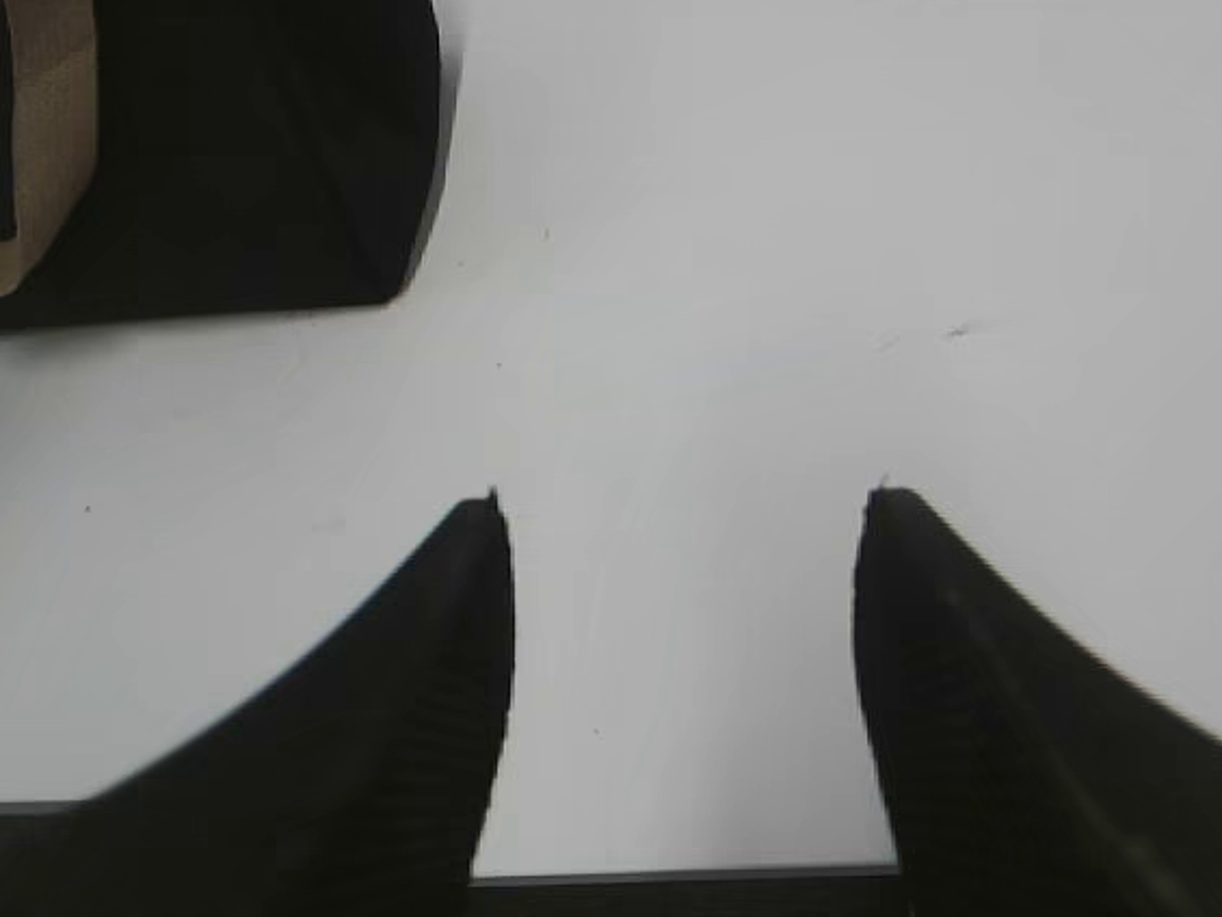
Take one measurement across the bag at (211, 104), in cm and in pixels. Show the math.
Physical span ~ 15.4 cm
Opposite edges: (16, 104), (437, 104)
Span in pixels = 437 - 16 = 421 px
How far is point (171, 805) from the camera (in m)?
0.065
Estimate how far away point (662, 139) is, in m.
0.456
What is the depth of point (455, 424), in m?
0.382
